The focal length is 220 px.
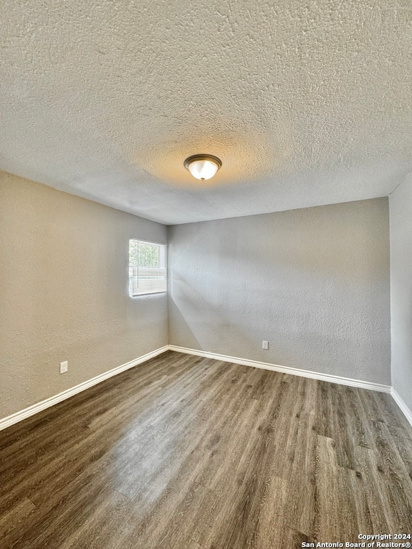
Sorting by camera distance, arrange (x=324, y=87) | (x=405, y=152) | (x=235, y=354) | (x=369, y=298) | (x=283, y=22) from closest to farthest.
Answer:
1. (x=283, y=22)
2. (x=324, y=87)
3. (x=405, y=152)
4. (x=369, y=298)
5. (x=235, y=354)

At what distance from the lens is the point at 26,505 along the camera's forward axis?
4.29 feet

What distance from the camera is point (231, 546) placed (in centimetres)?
111

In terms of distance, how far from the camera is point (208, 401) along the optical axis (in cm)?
242

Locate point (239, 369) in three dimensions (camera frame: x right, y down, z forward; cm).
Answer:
(51, 143, 328)

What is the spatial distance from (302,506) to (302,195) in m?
2.75

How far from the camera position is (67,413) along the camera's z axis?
7.22 ft

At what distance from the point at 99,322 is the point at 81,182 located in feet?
5.65

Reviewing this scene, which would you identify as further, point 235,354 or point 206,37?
point 235,354

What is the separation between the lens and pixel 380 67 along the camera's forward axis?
3.23 ft

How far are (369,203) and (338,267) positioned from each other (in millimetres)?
863

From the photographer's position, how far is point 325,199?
8.94ft

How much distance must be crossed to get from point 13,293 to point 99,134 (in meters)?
1.71

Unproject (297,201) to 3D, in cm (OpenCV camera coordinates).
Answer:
(119, -95, 282)

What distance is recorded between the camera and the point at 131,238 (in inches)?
133

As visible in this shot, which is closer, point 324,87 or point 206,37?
point 206,37

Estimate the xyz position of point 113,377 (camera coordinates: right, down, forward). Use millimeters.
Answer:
(-1270, 1416, 2979)

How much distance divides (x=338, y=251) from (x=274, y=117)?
216cm

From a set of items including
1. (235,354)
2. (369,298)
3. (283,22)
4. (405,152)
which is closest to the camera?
(283,22)

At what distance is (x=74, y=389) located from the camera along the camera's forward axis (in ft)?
8.43

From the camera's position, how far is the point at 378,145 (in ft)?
5.21

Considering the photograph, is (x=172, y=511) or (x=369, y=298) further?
(x=369, y=298)

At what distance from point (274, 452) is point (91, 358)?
230 cm
